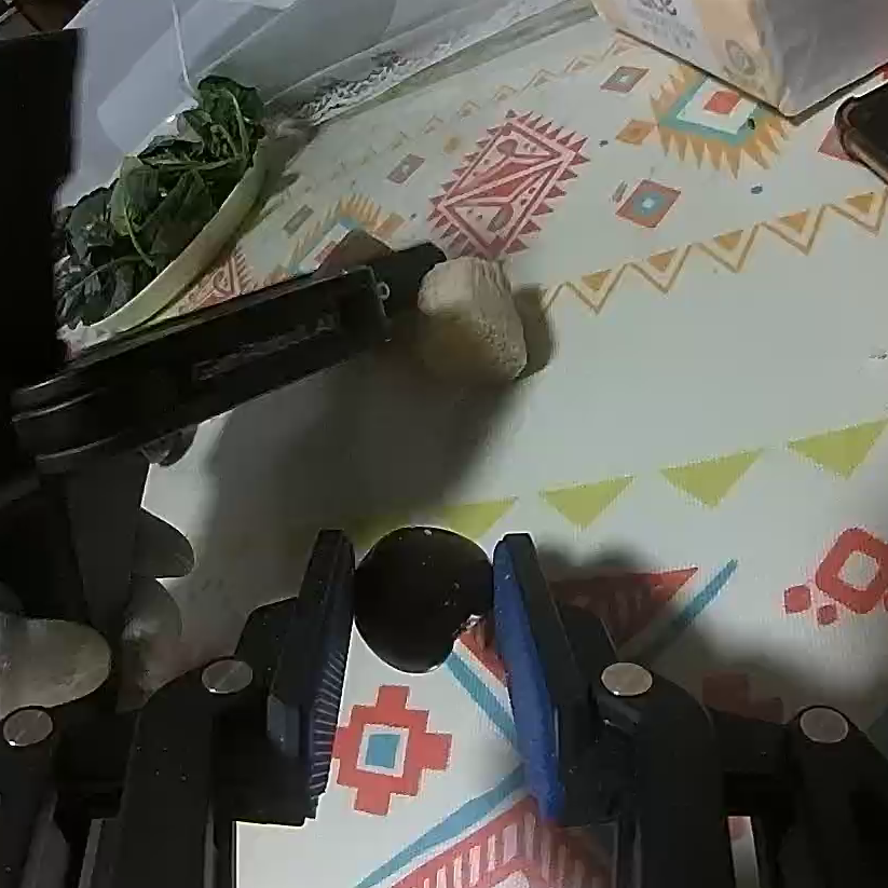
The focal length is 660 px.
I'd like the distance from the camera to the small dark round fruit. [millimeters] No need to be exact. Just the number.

114

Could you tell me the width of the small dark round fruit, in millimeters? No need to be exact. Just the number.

27

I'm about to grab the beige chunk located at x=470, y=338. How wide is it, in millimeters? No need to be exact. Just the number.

28

